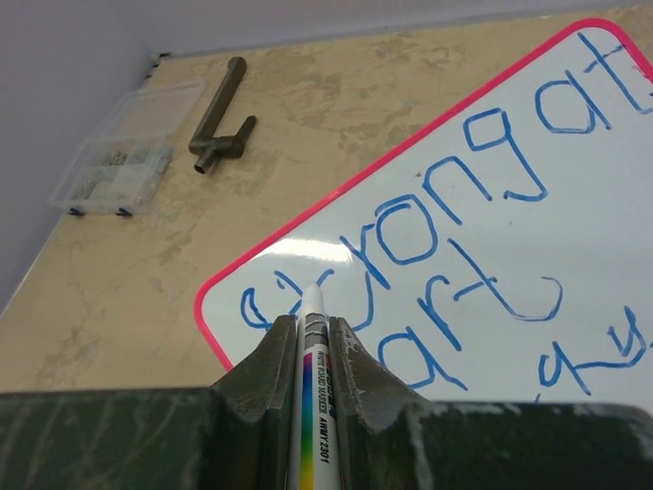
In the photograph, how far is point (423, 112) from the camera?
54.8cm

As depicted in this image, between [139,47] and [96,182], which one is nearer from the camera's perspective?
[96,182]

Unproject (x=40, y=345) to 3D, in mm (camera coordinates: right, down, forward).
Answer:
(-406, 143, 615)

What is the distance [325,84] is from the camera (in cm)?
64.7

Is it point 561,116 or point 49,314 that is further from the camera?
point 49,314

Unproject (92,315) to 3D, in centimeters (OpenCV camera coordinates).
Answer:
(-32.4, 9.8, 60.3)

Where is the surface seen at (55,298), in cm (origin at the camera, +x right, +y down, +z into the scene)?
(-40.5, 8.0, 64.9)

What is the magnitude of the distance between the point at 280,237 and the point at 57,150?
2.226 ft

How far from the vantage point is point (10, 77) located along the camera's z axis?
707 mm

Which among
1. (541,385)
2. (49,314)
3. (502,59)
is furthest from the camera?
(49,314)

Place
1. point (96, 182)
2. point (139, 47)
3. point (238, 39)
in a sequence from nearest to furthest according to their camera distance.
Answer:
point (96, 182) → point (238, 39) → point (139, 47)

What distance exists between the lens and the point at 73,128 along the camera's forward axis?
807 millimetres

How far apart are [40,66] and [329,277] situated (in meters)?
0.734

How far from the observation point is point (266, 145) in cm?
63.1

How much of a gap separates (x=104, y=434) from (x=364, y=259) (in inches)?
10.83

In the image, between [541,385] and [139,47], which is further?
[139,47]

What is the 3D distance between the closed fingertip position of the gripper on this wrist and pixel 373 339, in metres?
0.161

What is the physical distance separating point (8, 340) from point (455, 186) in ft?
2.256

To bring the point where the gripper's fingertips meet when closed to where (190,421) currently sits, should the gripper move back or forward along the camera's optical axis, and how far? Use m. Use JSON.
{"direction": "back", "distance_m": 0.112}

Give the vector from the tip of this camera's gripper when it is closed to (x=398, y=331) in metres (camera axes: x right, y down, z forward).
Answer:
(0.052, 0.030, 0.152)

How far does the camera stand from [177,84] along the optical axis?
0.813 meters

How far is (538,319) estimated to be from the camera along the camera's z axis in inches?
11.46

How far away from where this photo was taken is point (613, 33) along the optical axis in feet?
0.957

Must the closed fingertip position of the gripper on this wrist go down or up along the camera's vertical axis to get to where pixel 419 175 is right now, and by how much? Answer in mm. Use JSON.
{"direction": "up", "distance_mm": 75}

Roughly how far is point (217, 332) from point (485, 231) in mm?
196

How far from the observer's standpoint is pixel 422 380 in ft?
0.974

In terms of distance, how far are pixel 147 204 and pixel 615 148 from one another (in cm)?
59.8
